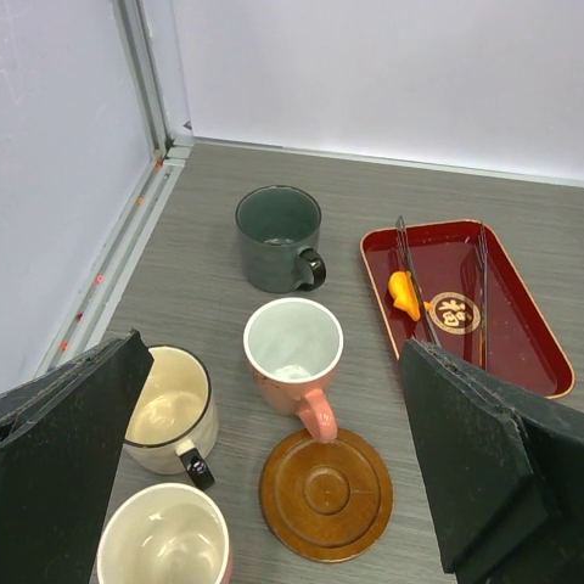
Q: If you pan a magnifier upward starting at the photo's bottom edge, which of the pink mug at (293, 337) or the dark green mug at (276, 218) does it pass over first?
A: the pink mug
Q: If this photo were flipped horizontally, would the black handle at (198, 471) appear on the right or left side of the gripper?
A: right
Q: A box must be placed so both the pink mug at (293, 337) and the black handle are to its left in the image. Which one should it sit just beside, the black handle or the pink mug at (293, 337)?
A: the pink mug
